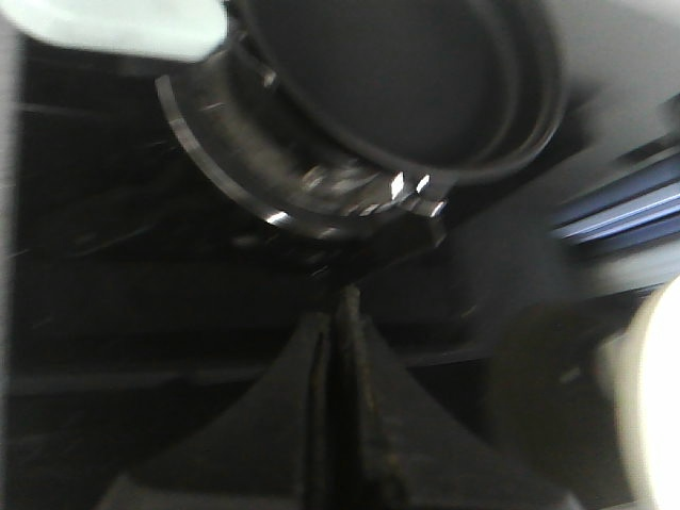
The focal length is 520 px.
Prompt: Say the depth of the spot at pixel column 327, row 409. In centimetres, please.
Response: 9.5 cm

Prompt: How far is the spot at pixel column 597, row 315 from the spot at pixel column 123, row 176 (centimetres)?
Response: 29.0 cm

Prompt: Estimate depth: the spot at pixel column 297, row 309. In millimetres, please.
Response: 255 mm

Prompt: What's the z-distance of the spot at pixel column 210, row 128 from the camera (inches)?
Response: 9.9 in

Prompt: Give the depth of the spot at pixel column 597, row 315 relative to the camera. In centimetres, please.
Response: 33.7 cm

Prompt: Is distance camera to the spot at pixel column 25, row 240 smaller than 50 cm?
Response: yes

